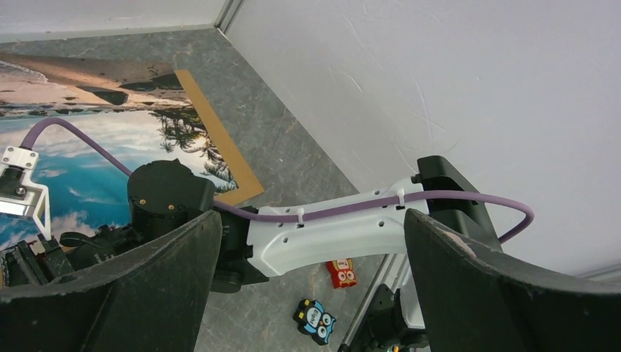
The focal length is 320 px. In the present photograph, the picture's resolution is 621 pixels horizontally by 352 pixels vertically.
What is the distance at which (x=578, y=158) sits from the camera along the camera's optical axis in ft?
1.959

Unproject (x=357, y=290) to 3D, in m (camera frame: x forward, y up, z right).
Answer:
(0.639, -0.228, 0.084)

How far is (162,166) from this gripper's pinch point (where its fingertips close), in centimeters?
18.5

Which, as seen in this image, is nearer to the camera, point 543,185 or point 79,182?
point 79,182

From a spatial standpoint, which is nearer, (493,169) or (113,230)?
(113,230)

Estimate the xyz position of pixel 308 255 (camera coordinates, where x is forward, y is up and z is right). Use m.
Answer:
(0.311, -0.077, -0.007)

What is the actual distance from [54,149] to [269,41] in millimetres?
545

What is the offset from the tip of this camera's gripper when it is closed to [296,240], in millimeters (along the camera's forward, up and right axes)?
(153, -42, -16)

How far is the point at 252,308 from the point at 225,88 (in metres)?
0.468

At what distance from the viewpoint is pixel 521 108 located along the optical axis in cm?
60.6

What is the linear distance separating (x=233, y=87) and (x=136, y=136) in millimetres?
274

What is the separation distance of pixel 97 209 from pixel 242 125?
1.078 ft

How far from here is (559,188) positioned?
2.086ft

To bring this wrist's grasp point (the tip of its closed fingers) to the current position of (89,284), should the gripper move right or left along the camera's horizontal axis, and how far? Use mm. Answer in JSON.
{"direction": "left", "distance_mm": 47}

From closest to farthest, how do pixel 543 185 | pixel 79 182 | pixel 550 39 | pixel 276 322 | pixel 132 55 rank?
pixel 79 182, pixel 276 322, pixel 550 39, pixel 132 55, pixel 543 185

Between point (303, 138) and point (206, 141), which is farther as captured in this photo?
point (303, 138)

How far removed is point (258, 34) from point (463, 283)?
84.6cm

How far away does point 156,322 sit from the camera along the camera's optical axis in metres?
0.088

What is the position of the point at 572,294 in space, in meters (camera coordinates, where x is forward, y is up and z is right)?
(0.052, -0.019, 0.043)

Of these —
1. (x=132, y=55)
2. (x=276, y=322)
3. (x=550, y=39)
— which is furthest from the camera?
(x=132, y=55)

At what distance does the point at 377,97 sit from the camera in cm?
73.3

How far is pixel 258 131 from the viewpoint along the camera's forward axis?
699mm

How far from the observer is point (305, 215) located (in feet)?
1.015

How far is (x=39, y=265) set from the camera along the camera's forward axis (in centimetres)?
25.0

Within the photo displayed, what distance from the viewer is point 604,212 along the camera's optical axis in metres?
0.617

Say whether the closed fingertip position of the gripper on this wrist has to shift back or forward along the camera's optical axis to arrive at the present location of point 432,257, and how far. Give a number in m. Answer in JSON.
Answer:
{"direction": "back", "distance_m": 0.037}

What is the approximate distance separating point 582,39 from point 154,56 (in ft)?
2.531
